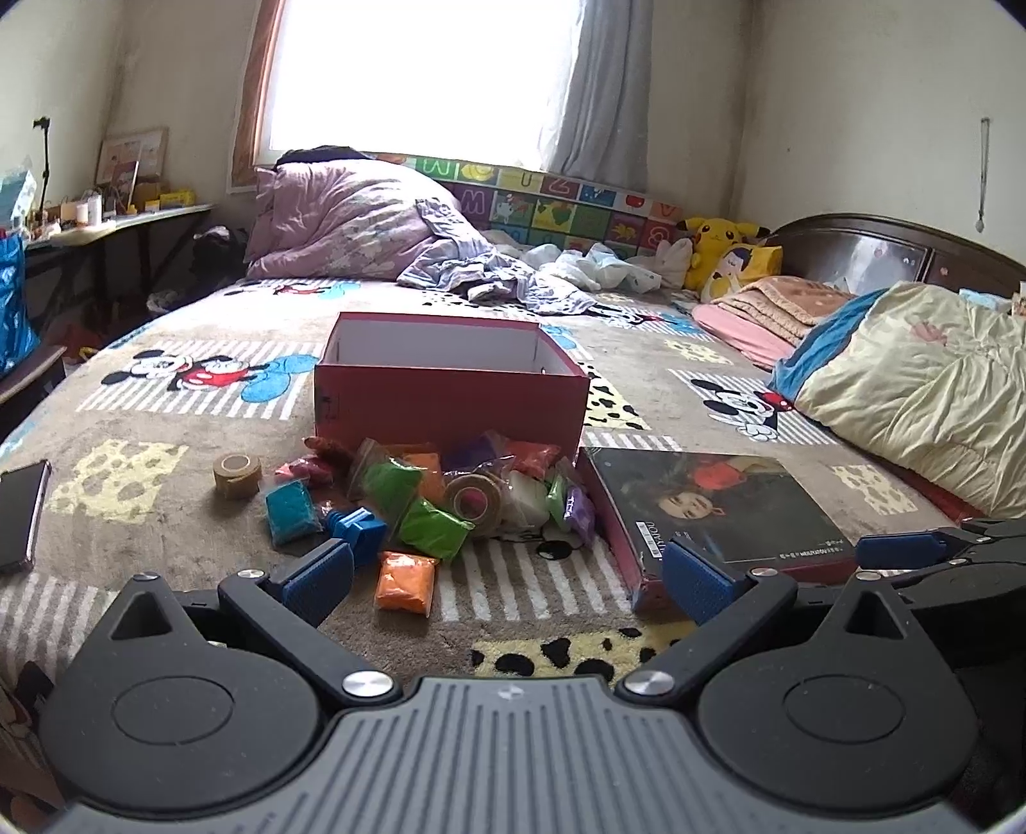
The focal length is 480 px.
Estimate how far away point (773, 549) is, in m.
0.403
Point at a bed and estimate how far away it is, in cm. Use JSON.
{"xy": [161, 507], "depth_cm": 35.2}
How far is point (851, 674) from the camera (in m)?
0.051
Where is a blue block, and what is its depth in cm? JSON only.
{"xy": [356, 530], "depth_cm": 34.8}
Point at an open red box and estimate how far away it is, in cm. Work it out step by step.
Position in the image: (449, 398)
Opposite edges: (314, 380), (586, 403)
Apparent span = √((586 - 314)² + (403 - 380)²) = 273 px
Physical span ≈ 27.9 cm
Depth = focal length × physical span / apparent span = 480 × 27.9 / 273 = 49.1 cm
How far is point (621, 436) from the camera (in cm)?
63.7
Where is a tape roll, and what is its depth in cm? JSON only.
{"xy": [238, 475], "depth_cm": 38.6}
